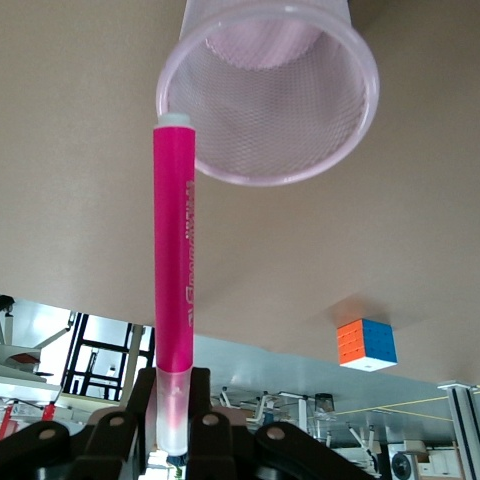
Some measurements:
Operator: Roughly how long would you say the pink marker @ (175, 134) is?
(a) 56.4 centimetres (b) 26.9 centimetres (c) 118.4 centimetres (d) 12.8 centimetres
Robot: d
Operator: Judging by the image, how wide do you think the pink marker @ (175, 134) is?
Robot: 1.4 centimetres
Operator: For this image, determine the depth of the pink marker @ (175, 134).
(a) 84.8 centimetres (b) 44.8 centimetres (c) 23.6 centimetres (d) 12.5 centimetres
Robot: d
